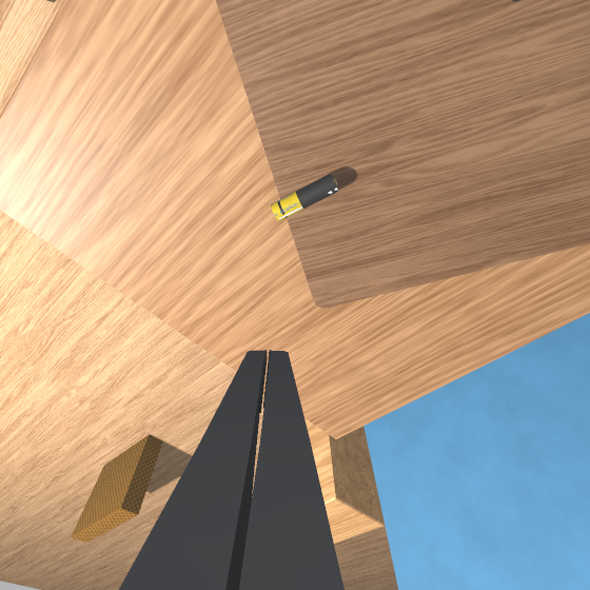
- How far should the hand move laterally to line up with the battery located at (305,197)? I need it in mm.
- 18 mm right to line up with the battery located at (305,197).
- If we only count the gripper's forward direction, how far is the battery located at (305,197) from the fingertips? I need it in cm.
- Approximately 21 cm.
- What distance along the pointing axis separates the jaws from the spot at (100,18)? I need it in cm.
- 23 cm along the approach axis.
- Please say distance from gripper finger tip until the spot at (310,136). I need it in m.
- 0.24 m away.
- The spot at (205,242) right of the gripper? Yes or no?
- No
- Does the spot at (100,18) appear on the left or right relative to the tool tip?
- Easy: left.
